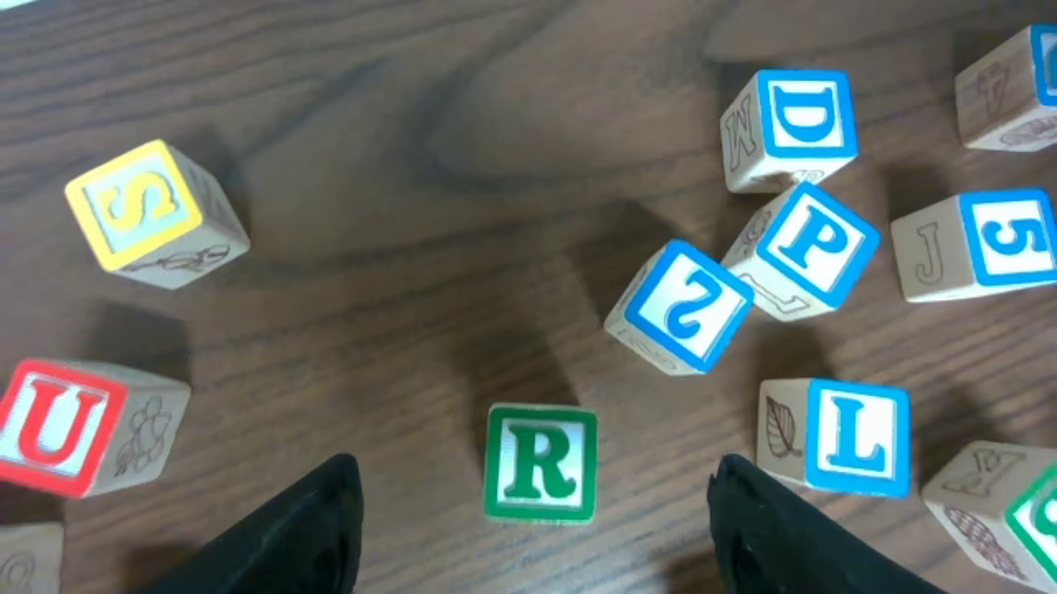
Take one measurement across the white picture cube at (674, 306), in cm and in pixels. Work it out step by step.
Actual span ≈ 3.2 cm
Opposite edges: (634, 278), (727, 344)
Span in pixels = √((727 - 634)² + (344 - 278)²) = 114 px
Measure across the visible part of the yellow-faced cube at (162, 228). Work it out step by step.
Actual span ≈ 4.1 cm
Opposite edges: (125, 154), (188, 281)
Span in pixels = √((188 - 125)² + (281 - 154)²) = 142 px
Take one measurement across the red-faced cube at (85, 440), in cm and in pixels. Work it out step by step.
Actual span ≈ 3.5 cm
Opposite edges: (72, 497), (103, 364)
Span in pixels = √((103 - 72)² + (497 - 364)²) = 137 px
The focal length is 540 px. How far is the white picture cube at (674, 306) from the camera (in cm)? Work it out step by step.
Distance from the camera = focal length × actual span / span in pixels = 540 × 3.2 / 114 = 15.2 cm
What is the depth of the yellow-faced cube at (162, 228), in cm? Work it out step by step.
Distance from the camera = focal length × actual span / span in pixels = 540 × 4.1 / 142 = 15.6 cm
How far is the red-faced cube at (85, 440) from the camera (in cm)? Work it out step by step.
Distance from the camera = focal length × actual span / span in pixels = 540 × 3.5 / 137 = 13.8 cm
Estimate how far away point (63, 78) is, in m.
0.188
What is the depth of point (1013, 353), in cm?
18.9
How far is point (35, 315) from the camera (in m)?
0.173
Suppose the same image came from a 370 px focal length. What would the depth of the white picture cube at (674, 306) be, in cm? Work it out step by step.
Distance from the camera = focal length × actual span / span in pixels = 370 × 3.2 / 114 = 10.4 cm
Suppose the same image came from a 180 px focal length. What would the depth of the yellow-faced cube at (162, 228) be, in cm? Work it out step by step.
Distance from the camera = focal length × actual span / span in pixels = 180 × 4.1 / 142 = 5.2 cm
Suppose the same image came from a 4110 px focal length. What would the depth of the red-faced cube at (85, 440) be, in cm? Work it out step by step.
Distance from the camera = focal length × actual span / span in pixels = 4110 × 3.5 / 137 = 105.0 cm
